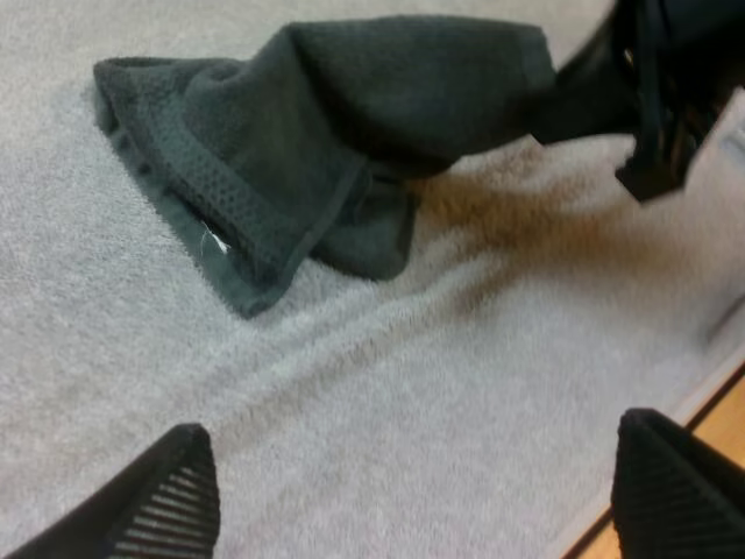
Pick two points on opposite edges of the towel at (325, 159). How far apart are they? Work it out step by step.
Physical size ≈ 20.8 cm
Opposite edges: (158, 192), (525, 120)
Apparent size = √((525 - 158)² + (192 - 120)²) = 374 px
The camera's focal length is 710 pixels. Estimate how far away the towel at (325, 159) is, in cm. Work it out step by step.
Distance = focal length × physical size / apparent size = 710 × 20.8 / 374 = 39.5 cm
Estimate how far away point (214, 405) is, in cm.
35.0
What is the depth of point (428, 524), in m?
0.35
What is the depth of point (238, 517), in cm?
32.7
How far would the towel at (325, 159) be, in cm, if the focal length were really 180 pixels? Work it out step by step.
Distance = focal length × physical size / apparent size = 180 × 20.8 / 374 = 10.0 cm
